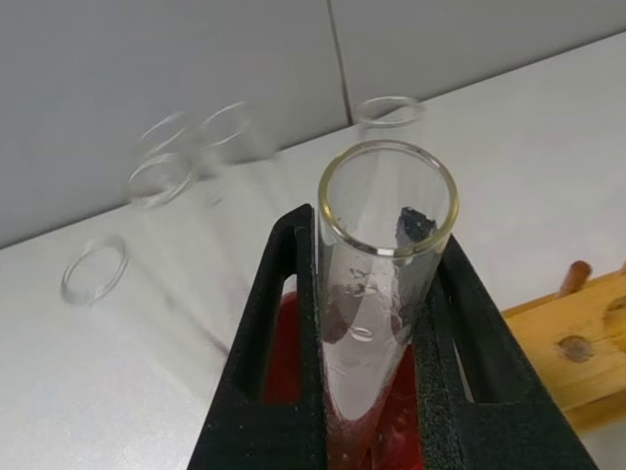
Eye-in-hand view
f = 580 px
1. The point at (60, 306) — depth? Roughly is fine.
348 mm
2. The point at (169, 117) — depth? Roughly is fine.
329 mm
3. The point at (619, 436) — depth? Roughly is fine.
253 mm
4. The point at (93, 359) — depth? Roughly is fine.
324 mm
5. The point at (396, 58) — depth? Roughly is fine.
339 mm
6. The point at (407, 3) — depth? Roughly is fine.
308 mm
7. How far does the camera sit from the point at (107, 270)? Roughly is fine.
354 mm
